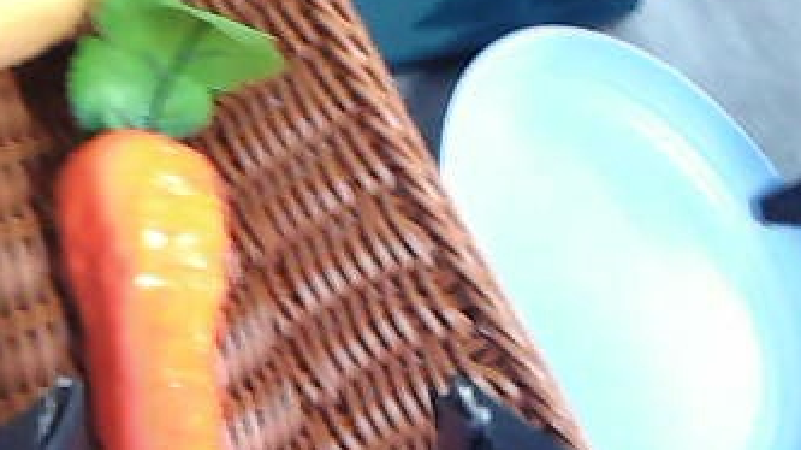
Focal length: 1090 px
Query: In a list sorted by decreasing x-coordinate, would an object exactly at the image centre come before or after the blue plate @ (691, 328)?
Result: after
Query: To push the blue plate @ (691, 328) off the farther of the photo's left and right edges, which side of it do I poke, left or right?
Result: right
